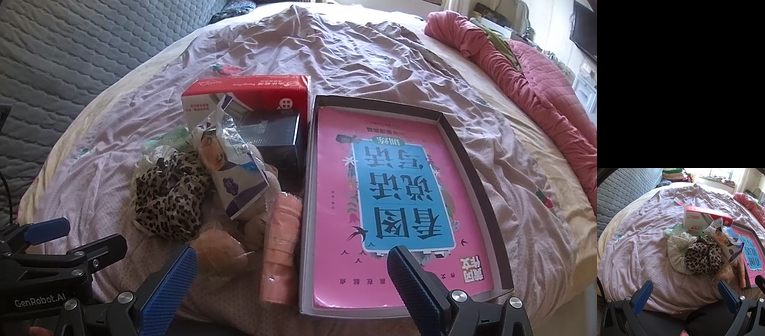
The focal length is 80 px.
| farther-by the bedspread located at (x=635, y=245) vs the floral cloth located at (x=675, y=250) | 29 mm. |
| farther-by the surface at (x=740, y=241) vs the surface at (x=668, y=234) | 42 mm. |
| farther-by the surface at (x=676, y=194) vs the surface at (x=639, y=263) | 302 mm. |
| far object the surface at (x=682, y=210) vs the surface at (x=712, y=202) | The surface at (x=712, y=202). |
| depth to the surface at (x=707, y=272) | 163 mm. |
